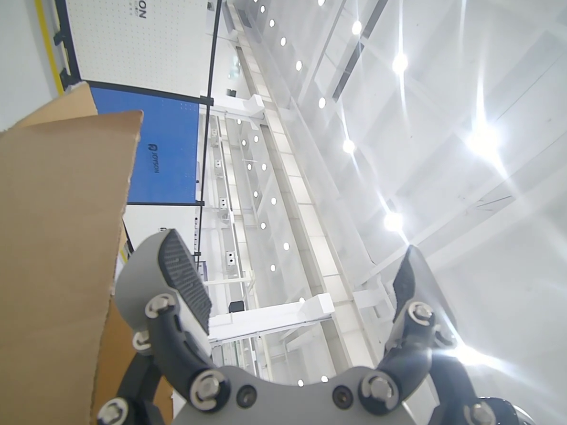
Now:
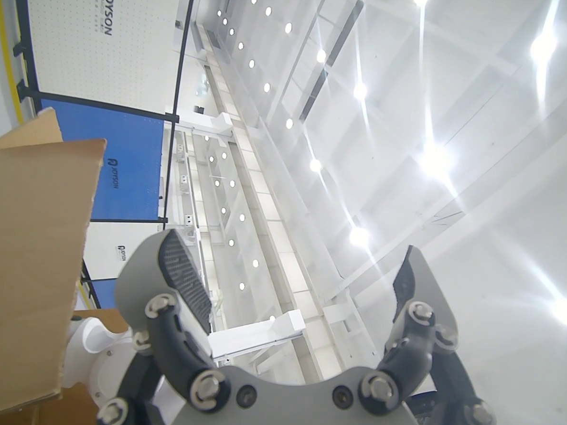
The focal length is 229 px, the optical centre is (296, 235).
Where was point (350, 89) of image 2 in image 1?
[389, 61]
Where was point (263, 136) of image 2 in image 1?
[295, 118]
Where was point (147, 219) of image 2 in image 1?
[186, 202]
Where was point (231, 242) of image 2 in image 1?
[263, 225]
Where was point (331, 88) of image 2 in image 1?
[365, 63]
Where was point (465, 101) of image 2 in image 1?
[518, 73]
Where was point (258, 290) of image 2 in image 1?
[288, 272]
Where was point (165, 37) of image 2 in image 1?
[198, 18]
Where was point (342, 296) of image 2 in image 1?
[373, 281]
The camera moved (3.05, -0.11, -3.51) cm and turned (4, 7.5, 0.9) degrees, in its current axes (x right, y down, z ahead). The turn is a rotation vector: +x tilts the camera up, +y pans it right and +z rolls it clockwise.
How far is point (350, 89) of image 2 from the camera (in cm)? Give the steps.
Same point in image 1: (389, 61)
Lens distortion: too large to triangulate
Estimated depth ≈ 542.1 cm
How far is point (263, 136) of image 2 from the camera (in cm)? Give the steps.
Same point in image 1: (295, 118)
Lens distortion: small
Without the rotation = (295, 118) rotated by (-4, -7.5, -0.9) degrees = (264, 137)
Disparity in x = 264 − 263 = 1 px, too small to triangulate
Estimated depth ≈ 803.1 cm
